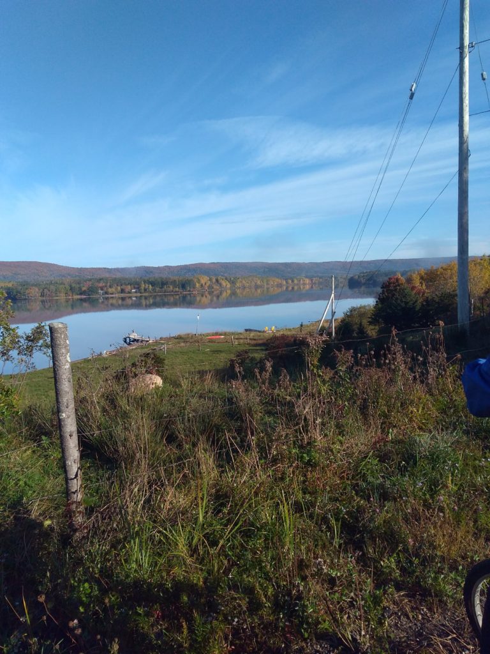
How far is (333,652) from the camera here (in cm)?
204

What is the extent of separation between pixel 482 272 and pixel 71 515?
45590 mm

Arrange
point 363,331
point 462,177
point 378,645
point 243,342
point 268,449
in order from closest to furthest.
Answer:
1. point 378,645
2. point 268,449
3. point 462,177
4. point 363,331
5. point 243,342

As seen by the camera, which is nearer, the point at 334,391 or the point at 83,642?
the point at 83,642

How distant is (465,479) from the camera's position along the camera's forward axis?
3.41m

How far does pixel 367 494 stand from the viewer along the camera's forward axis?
3.25 meters

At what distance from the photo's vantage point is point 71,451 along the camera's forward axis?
2.88 metres

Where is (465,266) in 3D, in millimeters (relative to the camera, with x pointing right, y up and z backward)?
(6322, 1747, -11992)

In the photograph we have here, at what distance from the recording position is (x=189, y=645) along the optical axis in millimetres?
2008

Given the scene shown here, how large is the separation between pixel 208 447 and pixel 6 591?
1831mm

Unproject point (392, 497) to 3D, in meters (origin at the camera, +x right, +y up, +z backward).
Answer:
(1.12, -1.29, -3.17)

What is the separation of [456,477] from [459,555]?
0.91 m

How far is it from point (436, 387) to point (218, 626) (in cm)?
412

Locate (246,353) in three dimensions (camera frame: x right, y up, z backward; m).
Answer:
(0.05, -0.82, -13.02)

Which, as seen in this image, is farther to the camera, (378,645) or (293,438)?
(293,438)

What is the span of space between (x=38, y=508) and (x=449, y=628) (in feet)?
8.92

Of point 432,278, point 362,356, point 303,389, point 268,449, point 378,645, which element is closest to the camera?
point 378,645

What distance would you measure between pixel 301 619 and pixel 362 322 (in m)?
24.6

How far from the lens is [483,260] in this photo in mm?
44938

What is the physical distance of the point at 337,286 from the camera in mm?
46969

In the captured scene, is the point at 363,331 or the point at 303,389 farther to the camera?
the point at 363,331

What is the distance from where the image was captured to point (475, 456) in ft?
12.5

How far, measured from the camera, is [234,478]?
3260mm
